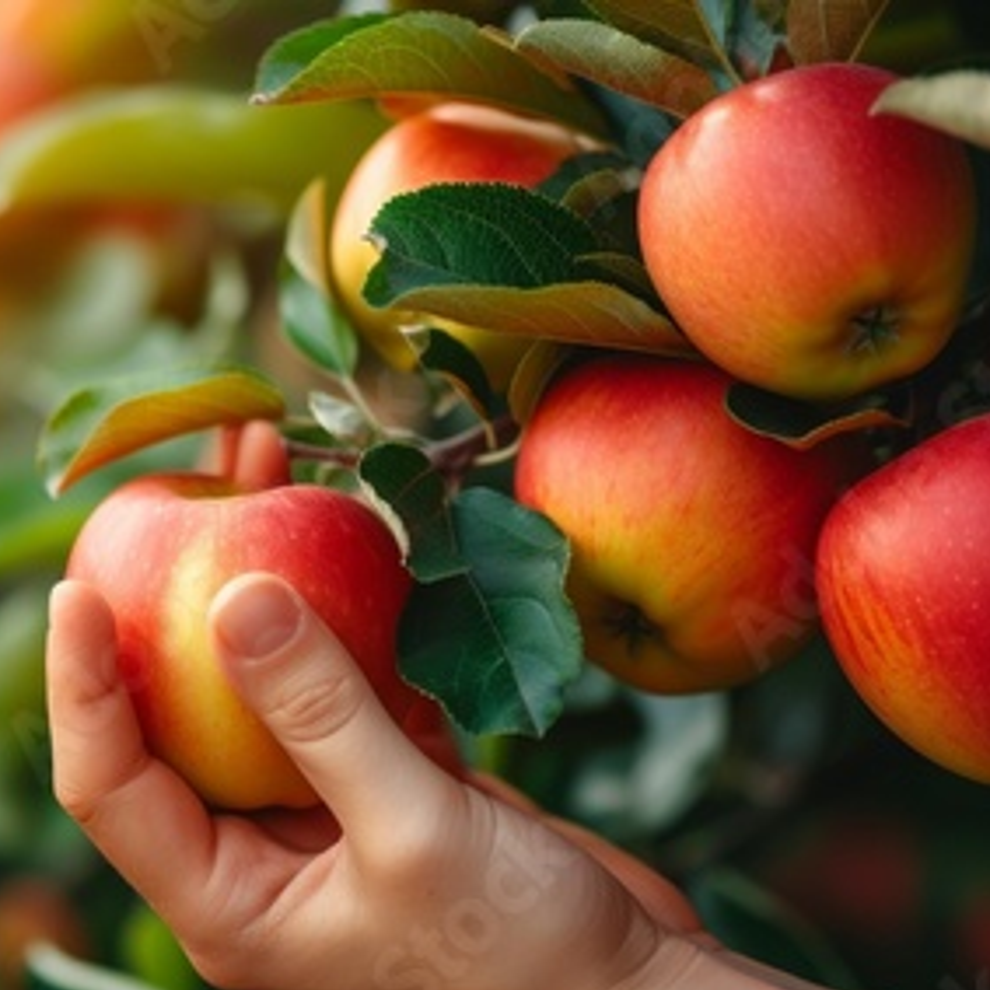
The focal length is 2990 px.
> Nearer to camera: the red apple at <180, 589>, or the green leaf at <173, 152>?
red apple
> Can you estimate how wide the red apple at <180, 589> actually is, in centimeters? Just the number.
6.8
